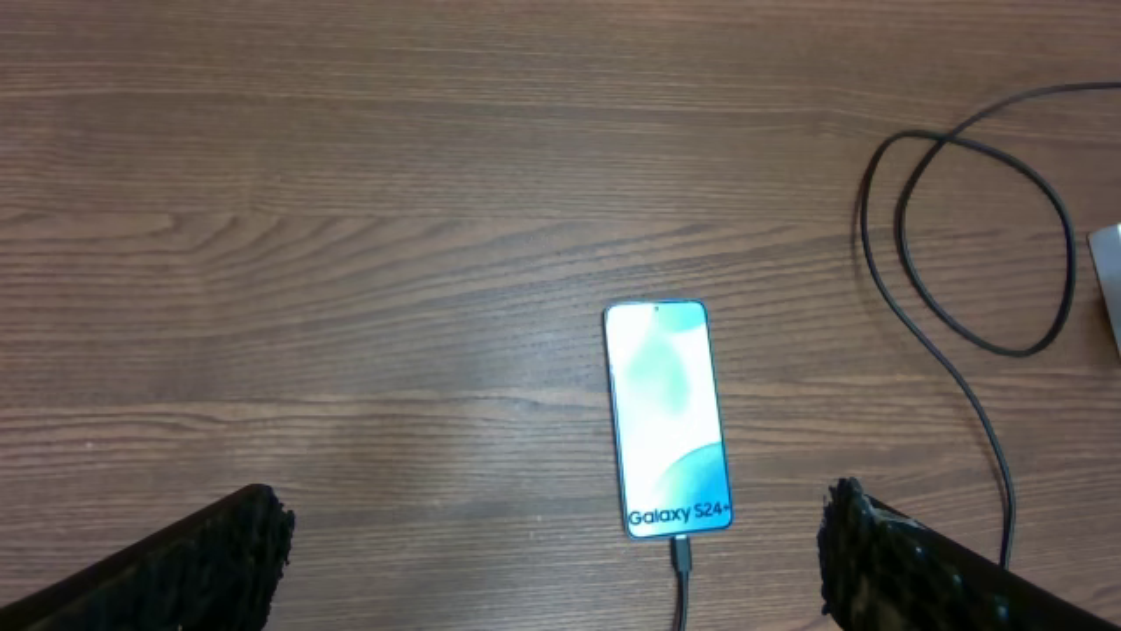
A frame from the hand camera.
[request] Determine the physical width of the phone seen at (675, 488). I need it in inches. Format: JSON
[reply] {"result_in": 2.9}
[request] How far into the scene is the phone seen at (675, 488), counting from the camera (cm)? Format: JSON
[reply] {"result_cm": 38.0}
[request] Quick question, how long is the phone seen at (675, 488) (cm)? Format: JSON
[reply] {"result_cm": 15.8}
